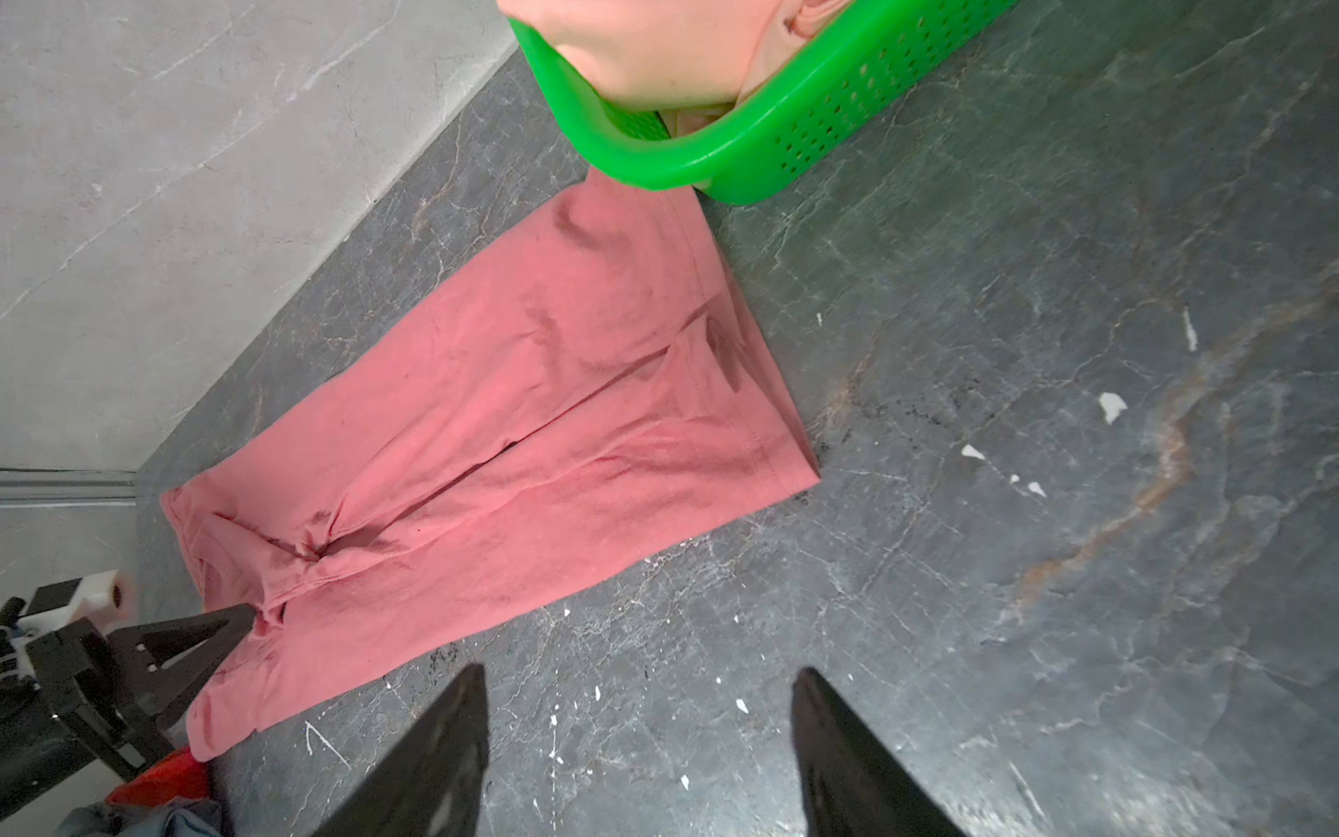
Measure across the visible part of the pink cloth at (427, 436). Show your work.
True size ≈ 22.9 cm
Edges: (383, 337), (510, 617)
Size in pixels = sqrt((510 - 383)^2 + (617 - 337)^2) = 307 px
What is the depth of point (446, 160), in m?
0.386
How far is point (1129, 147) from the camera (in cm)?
18.3
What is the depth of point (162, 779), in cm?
45.4
